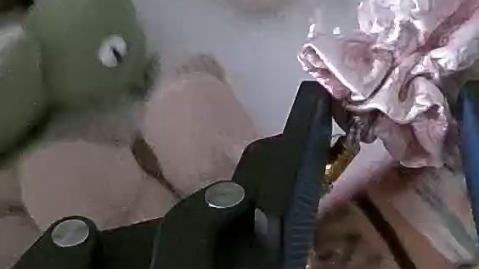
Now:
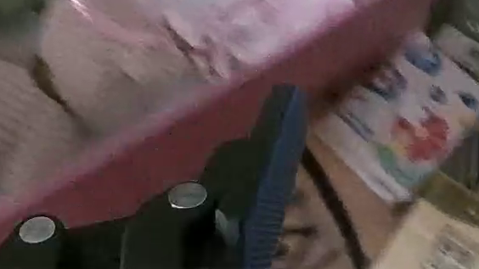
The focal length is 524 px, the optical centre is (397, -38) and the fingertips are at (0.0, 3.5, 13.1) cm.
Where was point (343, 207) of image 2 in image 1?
[414, 268]
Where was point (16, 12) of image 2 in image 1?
[112, 96]
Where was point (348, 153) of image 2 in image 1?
[421, 222]
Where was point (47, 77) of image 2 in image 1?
[152, 161]
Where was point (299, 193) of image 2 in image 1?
[374, 254]
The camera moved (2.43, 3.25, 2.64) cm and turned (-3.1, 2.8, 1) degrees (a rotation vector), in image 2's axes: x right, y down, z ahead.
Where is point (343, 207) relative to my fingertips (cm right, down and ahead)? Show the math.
Same point in image 1: (414, 268)
Lens distortion: too large to triangulate
Depth by eye ≈ 22.9 cm
Right of the camera ≈ -2.6 cm
Down from the camera ≈ 11.6 cm
From the fingertips = (right, down, depth) − fingertips = (-2.6, 11.6, 22.9) − (0.0, 3.5, 13.1) = (-2.6, 8.1, 9.8) cm
Between the fingers? no
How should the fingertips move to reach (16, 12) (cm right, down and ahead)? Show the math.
Same point in image 1: (112, 96)
Lens distortion: too large to triangulate
Depth by eye ≈ 19.1 cm
Right of the camera ≈ -17.3 cm
Down from the camera ≈ 2.2 cm
From the fingertips = (right, down, depth) − fingertips = (-17.3, 2.2, 19.1) − (0.0, 3.5, 13.1) = (-17.3, -1.3, 6.0) cm
Between the fingers? no
